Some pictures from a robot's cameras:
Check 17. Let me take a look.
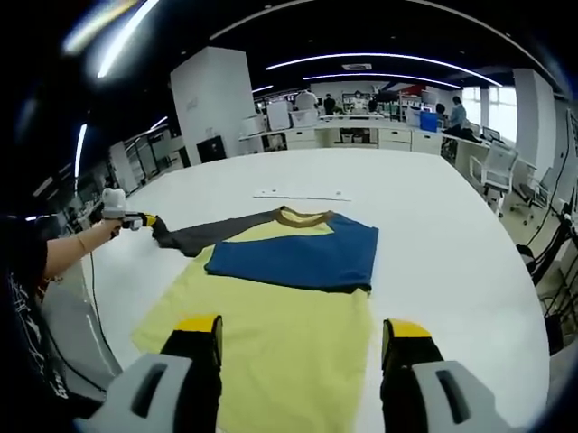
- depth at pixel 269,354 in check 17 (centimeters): 19.5
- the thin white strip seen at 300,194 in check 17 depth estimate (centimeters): 53.6
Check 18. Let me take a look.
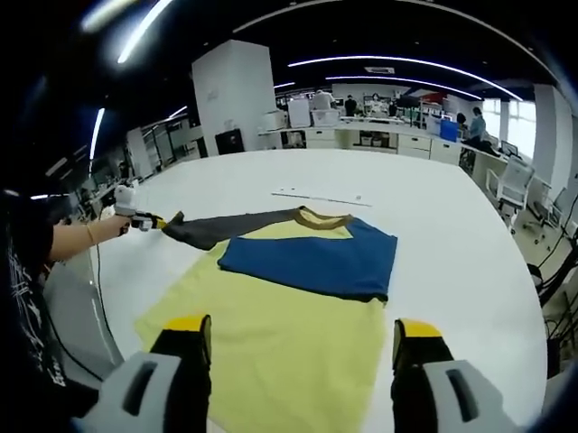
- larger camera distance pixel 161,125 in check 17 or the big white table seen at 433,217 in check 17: pixel 161,125 in check 17
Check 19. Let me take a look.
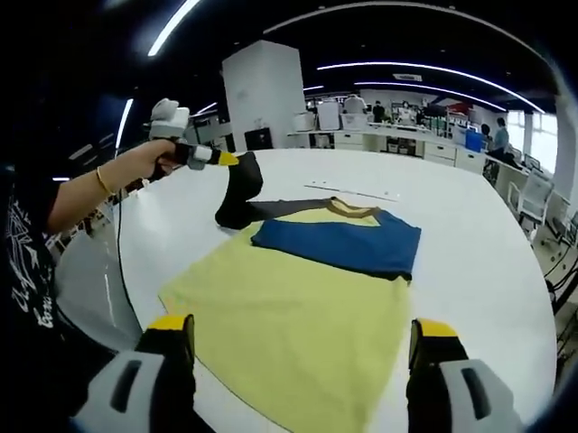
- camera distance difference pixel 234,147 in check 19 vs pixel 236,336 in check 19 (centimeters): 291.7
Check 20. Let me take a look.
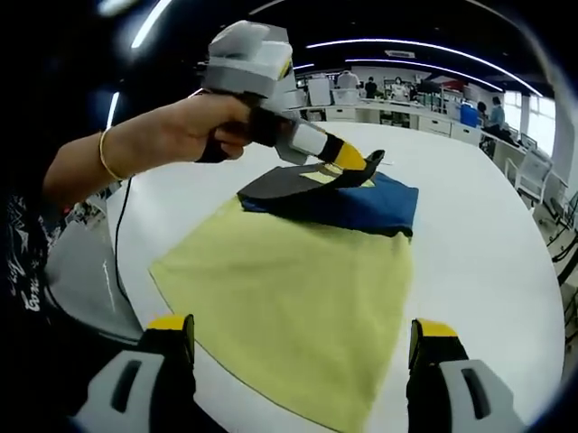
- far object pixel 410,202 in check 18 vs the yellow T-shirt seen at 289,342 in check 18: pixel 410,202 in check 18
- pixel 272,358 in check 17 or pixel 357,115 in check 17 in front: pixel 272,358 in check 17
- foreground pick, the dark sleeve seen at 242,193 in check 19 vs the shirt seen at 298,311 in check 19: shirt
